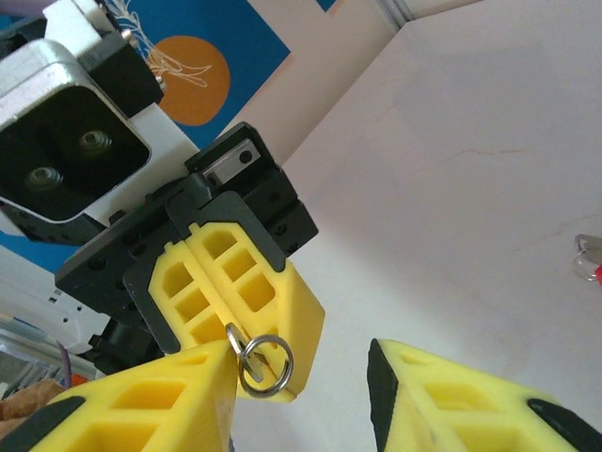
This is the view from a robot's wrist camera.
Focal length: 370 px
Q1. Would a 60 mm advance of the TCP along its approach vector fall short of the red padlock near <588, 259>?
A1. yes

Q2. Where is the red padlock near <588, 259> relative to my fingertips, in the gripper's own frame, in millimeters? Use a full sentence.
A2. Move the gripper 201 mm right, 65 mm down and 153 mm forward.

